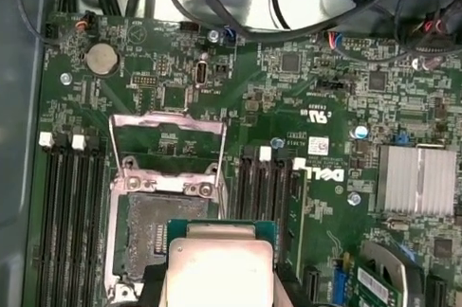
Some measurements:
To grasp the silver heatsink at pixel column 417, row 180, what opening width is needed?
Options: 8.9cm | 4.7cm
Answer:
4.7cm
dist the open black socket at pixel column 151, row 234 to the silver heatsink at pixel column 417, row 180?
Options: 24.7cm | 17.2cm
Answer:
17.2cm
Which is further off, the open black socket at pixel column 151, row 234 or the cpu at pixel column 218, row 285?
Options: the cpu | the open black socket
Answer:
the open black socket
